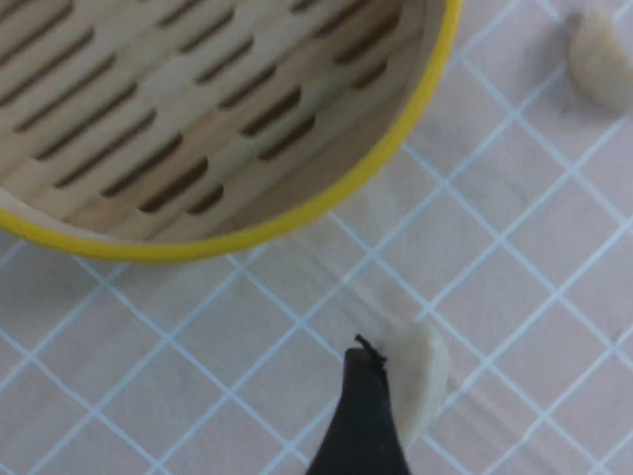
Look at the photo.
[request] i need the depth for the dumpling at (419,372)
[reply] 11.4 in or so.
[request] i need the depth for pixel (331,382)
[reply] 11.1 in or so.
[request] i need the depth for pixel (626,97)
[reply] 12.0 in or so.
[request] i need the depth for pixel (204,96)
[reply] 9.8 in or so.
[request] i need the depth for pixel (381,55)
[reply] 9.8 in or so.
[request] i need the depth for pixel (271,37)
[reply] 9.6 in or so.
